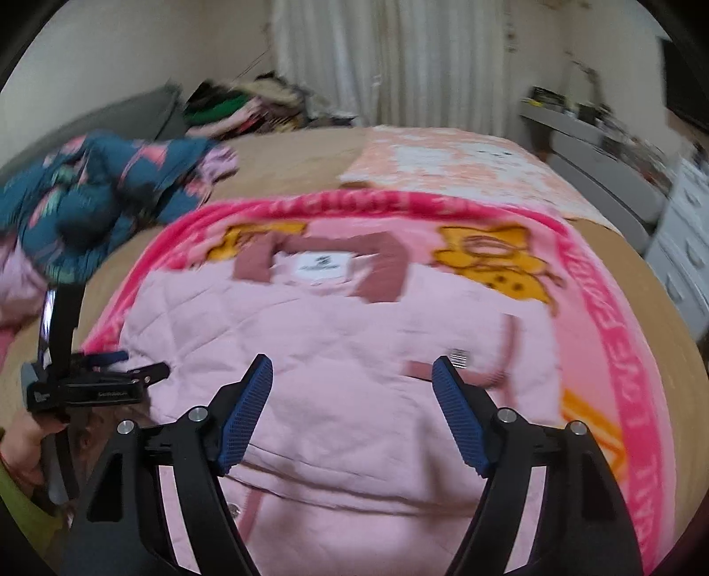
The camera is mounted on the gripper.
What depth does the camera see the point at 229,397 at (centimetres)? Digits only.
8.6

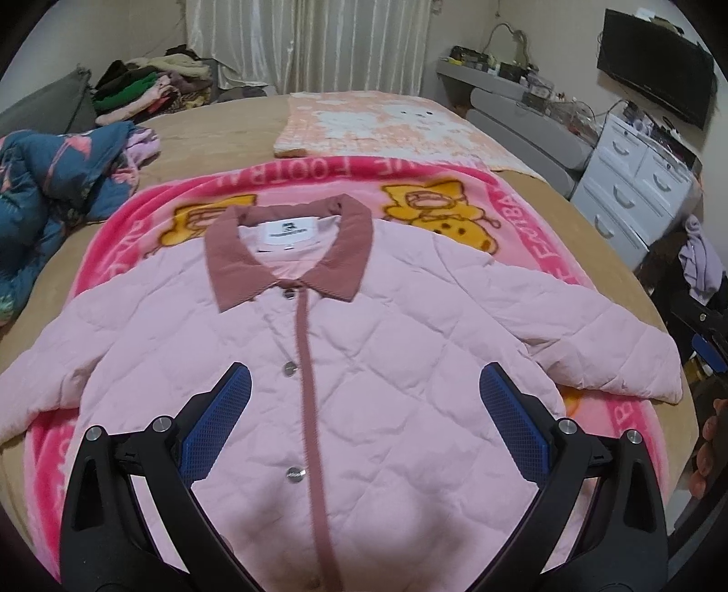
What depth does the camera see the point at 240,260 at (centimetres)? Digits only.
31.8

